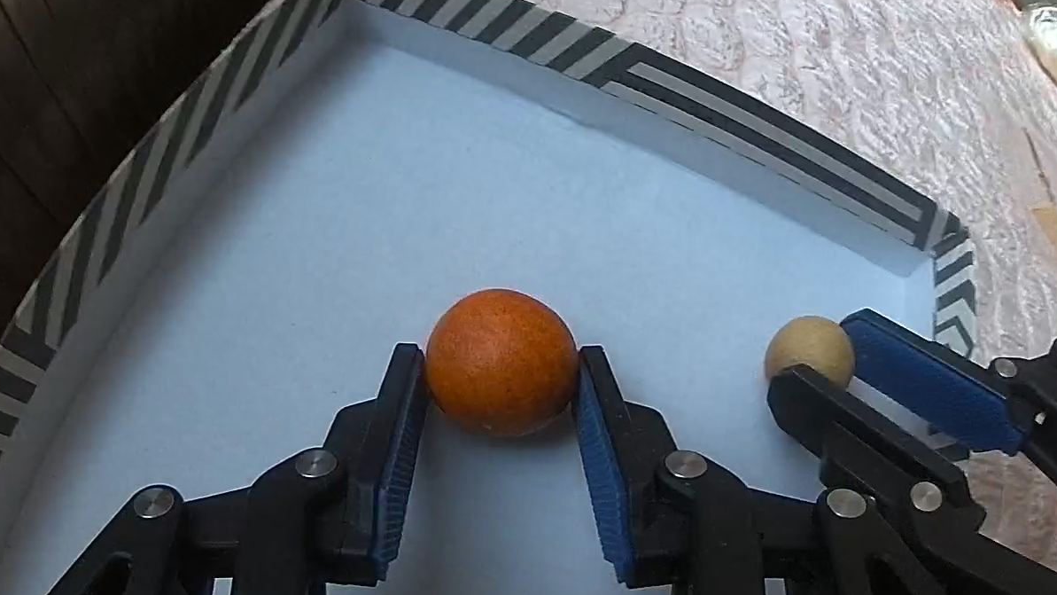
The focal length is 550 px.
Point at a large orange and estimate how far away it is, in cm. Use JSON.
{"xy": [500, 360], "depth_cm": 10.1}
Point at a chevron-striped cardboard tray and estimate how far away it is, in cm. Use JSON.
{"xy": [406, 140], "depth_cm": 16.3}
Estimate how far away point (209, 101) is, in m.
0.131
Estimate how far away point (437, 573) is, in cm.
10.7
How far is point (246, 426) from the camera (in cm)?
11.9
